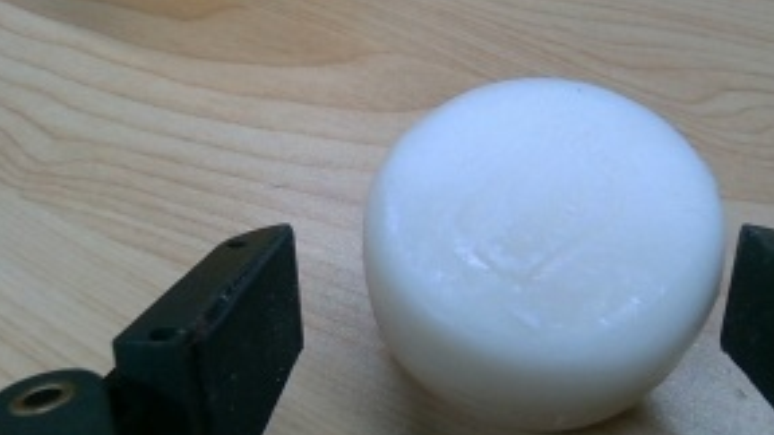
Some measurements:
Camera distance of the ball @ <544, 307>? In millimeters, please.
90mm
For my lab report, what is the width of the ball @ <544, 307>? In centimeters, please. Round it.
6cm
